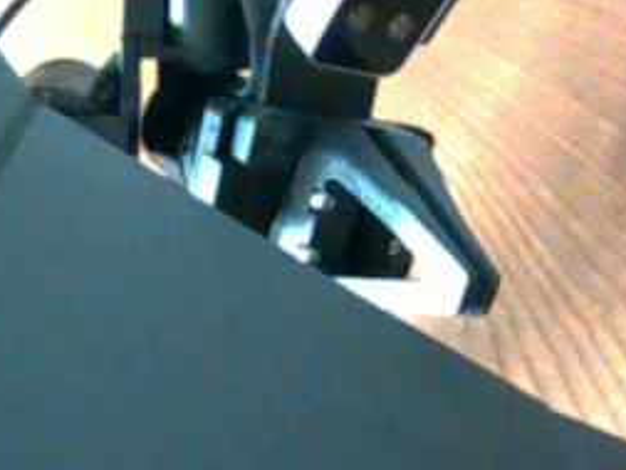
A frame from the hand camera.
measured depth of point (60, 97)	13.4 inches
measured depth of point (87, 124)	13.2 inches
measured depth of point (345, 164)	10.9 inches
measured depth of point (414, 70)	29.6 inches
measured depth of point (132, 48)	13.6 inches
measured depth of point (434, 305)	10.1 inches
